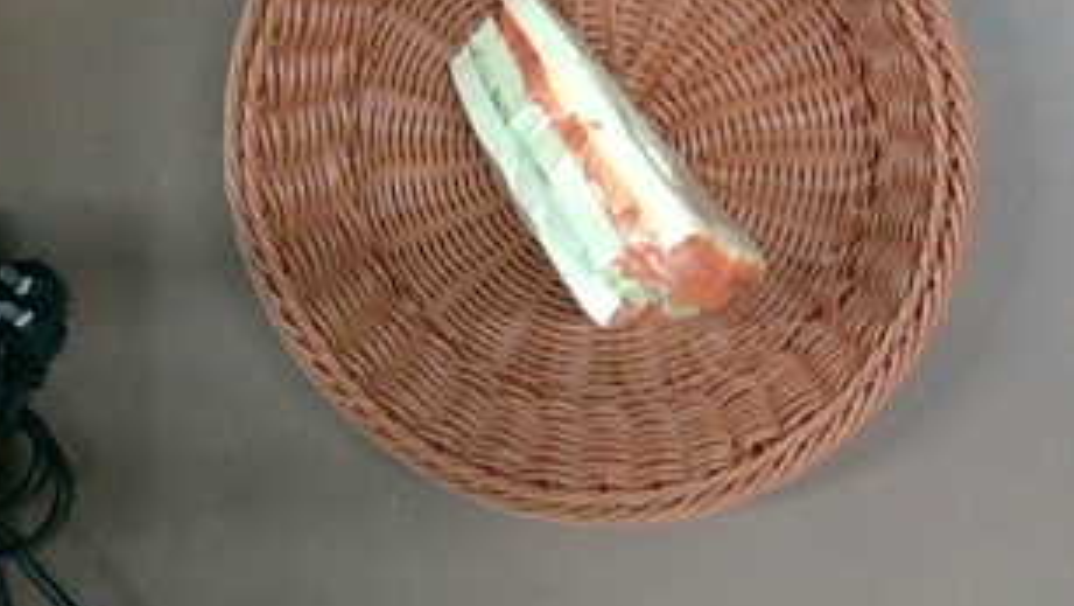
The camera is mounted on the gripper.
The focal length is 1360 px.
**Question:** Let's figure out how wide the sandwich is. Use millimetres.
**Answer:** 57mm

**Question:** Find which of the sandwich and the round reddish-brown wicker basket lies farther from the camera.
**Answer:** the round reddish-brown wicker basket

